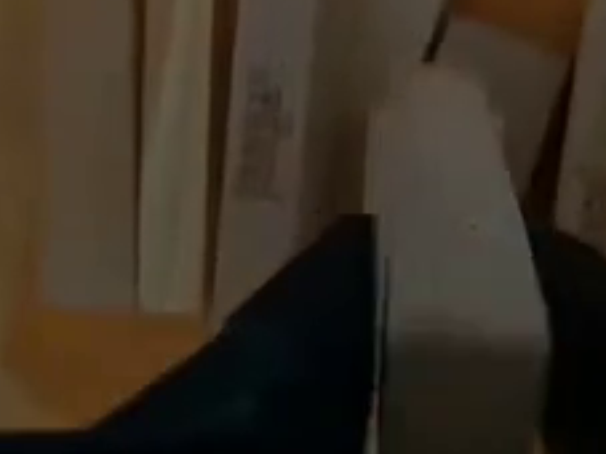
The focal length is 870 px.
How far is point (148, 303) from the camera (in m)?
0.17
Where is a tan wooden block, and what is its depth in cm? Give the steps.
Position in the image: (449, 281)
Opposite edges: (382, 305), (543, 301)
Apparent span = sqrt((543 - 382)**2 + (305 - 301)**2) = 161 px
Physical span ~ 1.5 cm
Distance = focal length * physical span / apparent span = 870 * 1.5 / 161 = 8.1 cm
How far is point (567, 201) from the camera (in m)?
0.15
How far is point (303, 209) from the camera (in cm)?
14.9
